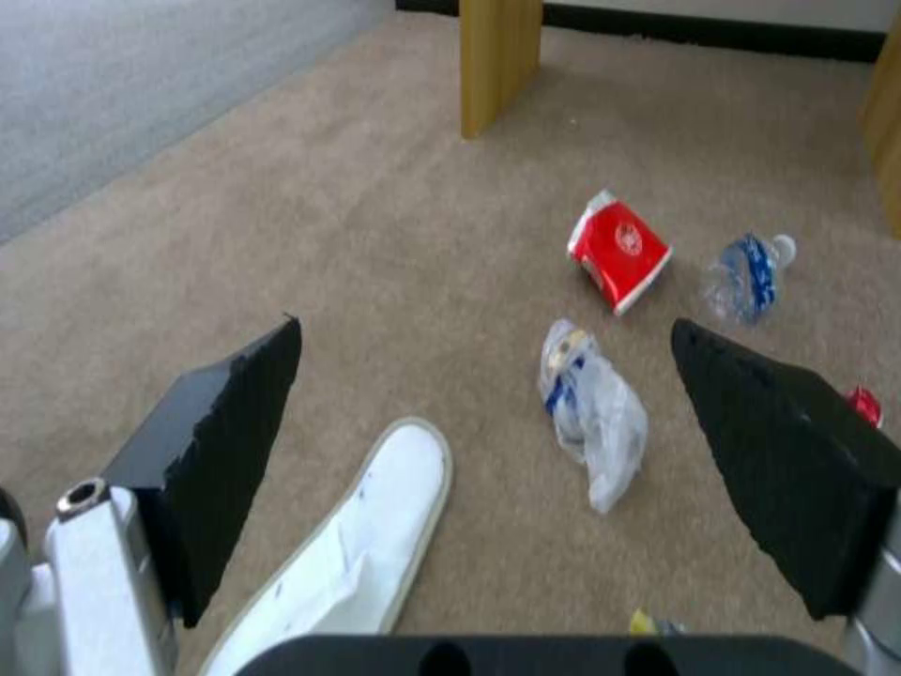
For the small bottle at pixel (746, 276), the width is three inches.
